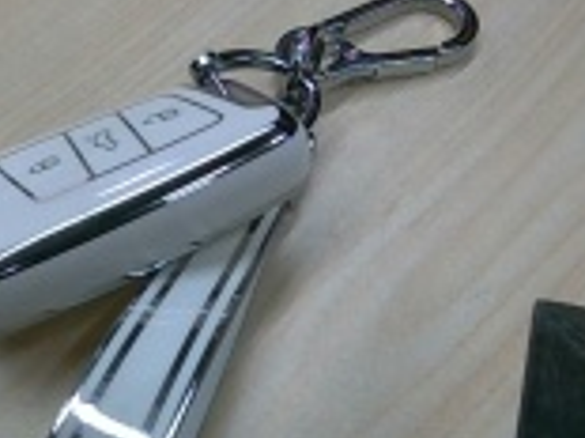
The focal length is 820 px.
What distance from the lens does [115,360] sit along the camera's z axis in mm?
117

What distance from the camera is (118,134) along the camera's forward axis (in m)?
0.138

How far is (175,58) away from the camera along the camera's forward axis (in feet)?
0.590

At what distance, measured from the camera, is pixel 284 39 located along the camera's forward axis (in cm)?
17.6

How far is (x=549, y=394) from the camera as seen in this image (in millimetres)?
94

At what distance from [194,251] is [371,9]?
8.0 cm

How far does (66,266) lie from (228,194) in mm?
28

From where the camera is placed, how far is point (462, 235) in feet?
0.515

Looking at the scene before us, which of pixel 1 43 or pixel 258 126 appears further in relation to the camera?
pixel 1 43

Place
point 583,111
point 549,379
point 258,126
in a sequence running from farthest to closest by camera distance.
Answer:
point 583,111 > point 258,126 > point 549,379

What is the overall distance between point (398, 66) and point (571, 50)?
3.8cm

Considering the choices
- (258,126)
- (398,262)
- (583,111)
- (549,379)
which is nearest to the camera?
(549,379)

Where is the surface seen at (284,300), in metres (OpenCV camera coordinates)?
(-0.002, 0.015, 0.147)

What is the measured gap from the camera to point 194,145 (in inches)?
5.13

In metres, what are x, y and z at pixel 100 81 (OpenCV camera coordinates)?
(-0.042, -0.029, 0.175)

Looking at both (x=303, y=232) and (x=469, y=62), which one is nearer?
(x=303, y=232)

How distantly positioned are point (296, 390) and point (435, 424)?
0.023 meters

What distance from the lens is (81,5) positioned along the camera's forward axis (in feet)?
0.618

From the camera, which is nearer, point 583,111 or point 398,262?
point 398,262

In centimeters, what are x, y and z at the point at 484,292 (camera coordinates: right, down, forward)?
(3.4, 1.3, 15.0)

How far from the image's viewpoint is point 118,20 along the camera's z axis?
18.6 cm

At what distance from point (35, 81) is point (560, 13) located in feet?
0.378

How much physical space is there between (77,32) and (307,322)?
88 mm
